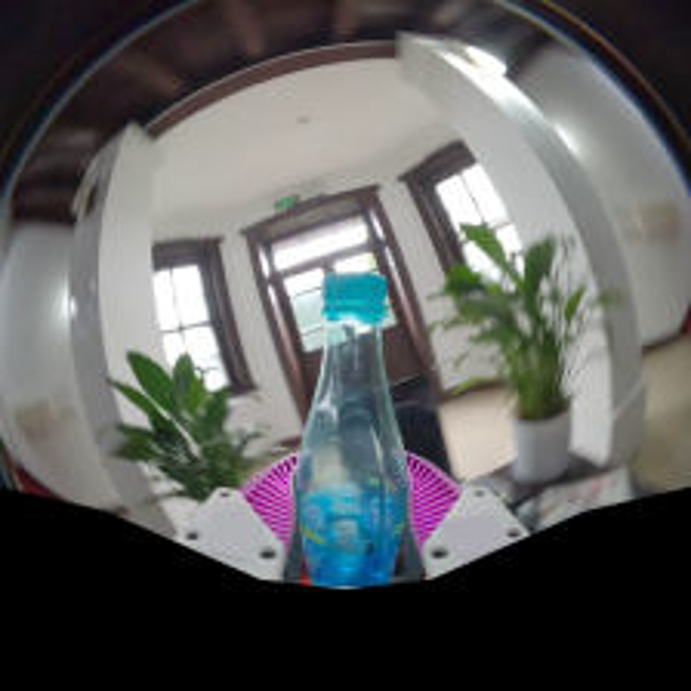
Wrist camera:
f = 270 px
### 0.4 m — is the spot at 522,183 closer than that to the camera?
A. No
B. Yes
A

### Give me the range from the camera to the spot at 229,257.
A. 2.4 m
B. 3.6 m
B

### What's the distance from my viewpoint to the spot at 340,229?
A. 7.7 m
B. 3.8 m
B

### how far away is the spot at 393,291 from the camera in this shot
A. 3.7 m
B. 7.1 m
A

### The spot at 217,291 is less than 5.1 m from camera, true?
A. No
B. Yes
B

### Tell me how far into the scene the spot at 202,269 sits, measured from the camera.
A. 5.5 m
B. 8.3 m
C. 12.5 m
D. 3.6 m
D

